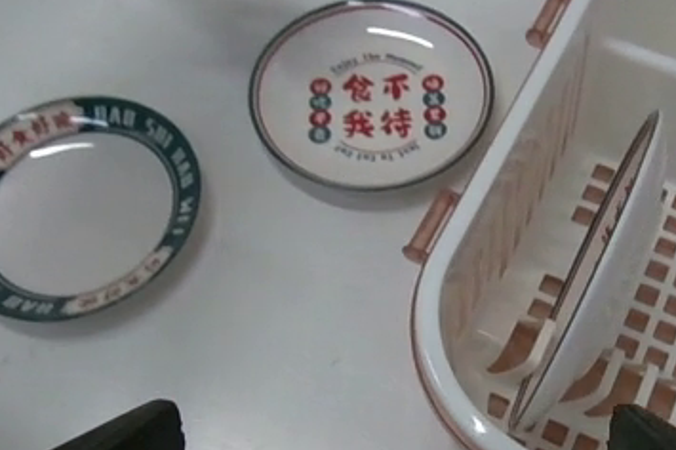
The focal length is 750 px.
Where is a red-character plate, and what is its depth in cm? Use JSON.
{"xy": [372, 92], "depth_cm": 63.0}
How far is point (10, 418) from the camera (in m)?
0.519
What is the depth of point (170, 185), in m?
0.586
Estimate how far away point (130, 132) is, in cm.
60.2
